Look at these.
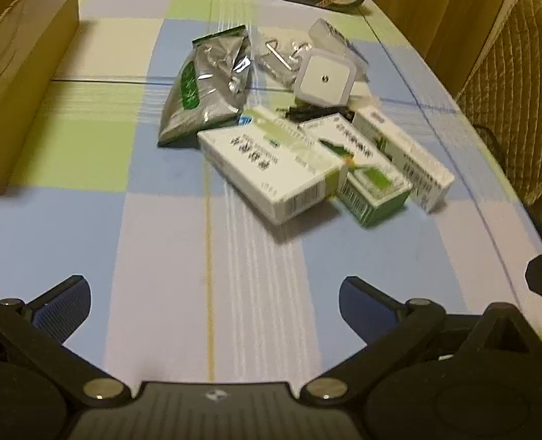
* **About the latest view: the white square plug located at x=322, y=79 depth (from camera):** 16.3 inches.
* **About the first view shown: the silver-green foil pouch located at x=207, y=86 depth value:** 13.7 inches.
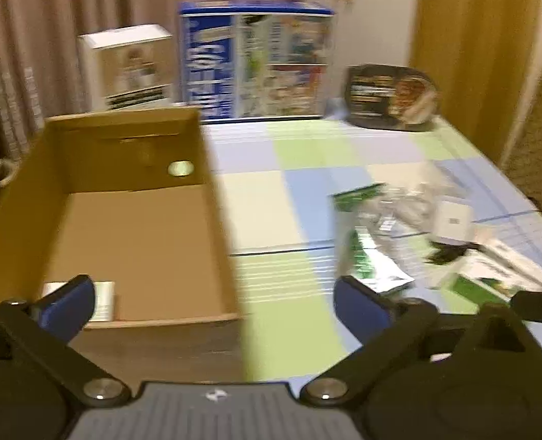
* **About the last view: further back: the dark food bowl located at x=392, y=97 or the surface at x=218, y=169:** The dark food bowl located at x=392, y=97.
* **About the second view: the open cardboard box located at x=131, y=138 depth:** 18.5 inches.
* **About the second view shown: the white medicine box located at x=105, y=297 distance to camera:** 13.5 inches.
